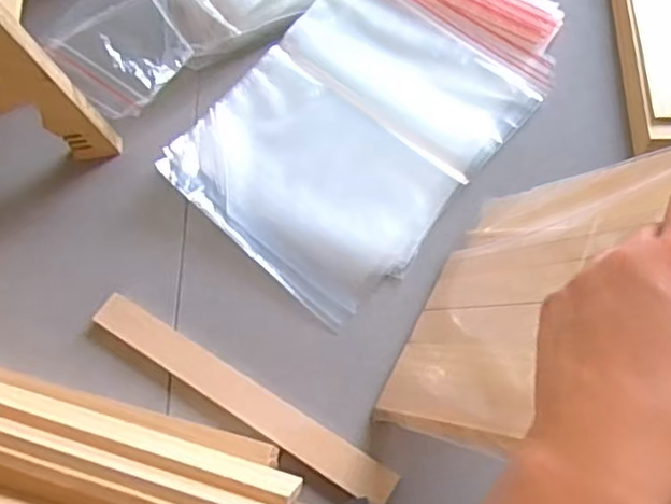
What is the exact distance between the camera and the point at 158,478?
1.667 ft

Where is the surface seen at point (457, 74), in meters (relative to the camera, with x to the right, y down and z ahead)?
(0.126, -0.182, 0.665)

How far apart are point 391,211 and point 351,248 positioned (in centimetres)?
5.2

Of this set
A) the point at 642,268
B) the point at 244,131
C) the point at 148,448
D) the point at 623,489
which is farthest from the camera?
the point at 244,131

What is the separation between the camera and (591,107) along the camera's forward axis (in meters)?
0.63

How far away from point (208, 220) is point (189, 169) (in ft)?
0.19

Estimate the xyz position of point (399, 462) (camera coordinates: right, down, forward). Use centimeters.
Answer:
(5.2, 16.5, 52.8)

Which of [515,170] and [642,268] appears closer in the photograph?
[642,268]

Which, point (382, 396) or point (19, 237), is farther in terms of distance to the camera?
point (19, 237)

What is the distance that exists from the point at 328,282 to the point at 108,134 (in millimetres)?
269

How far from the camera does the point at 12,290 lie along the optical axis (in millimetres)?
658

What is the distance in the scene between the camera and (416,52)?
2.242 ft

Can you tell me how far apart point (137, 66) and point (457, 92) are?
30.6 centimetres

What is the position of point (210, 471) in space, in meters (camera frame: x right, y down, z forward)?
(-0.088, 0.158, 0.503)

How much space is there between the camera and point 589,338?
0.809ft

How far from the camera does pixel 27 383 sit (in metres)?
0.58

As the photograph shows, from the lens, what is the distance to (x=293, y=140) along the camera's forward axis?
2.185 feet

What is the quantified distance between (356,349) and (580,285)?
0.33 metres

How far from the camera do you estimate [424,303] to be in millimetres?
582

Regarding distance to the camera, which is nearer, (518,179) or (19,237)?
(518,179)

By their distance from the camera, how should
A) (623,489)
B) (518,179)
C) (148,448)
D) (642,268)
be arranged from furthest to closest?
(518,179) > (148,448) > (642,268) > (623,489)

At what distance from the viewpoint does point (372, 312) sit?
1.932ft

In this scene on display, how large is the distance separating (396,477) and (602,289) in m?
0.32
